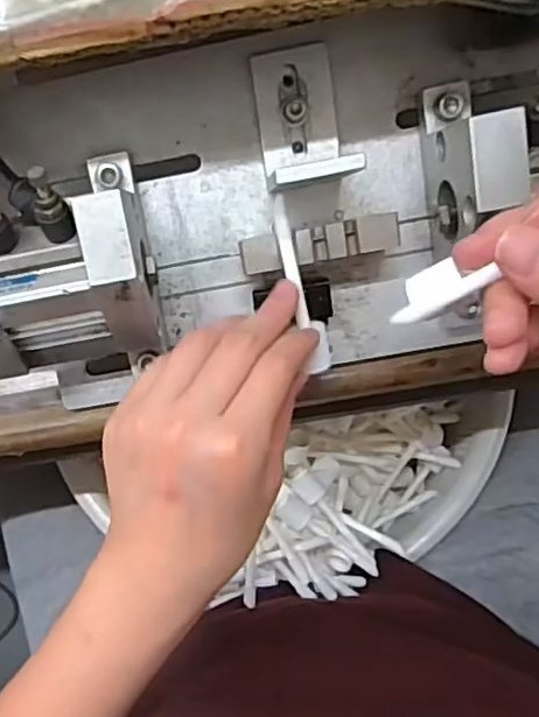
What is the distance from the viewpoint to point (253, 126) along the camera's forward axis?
0.338 m

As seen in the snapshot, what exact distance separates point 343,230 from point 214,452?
124 millimetres

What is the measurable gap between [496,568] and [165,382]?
31.5 centimetres

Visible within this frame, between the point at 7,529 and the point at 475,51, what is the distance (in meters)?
0.517

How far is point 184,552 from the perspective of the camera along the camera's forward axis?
265 millimetres

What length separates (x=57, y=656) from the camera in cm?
27.9

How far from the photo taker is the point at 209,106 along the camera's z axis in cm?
33.6

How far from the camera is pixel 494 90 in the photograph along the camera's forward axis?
34.5 centimetres

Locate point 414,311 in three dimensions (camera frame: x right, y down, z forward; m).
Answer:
(0.051, -0.016, 0.260)

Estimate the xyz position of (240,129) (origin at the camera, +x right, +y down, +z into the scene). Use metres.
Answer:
(-0.016, -0.108, 0.338)

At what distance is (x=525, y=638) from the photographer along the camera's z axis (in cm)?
46.7

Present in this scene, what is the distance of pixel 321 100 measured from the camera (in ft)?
1.098

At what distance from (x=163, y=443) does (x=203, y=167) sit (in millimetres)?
149

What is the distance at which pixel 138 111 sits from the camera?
339 mm

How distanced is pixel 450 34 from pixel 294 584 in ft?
1.073

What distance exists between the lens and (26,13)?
24.1 centimetres

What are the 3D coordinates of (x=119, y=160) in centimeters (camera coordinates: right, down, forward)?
(-7.2, -9.2, 32.3)
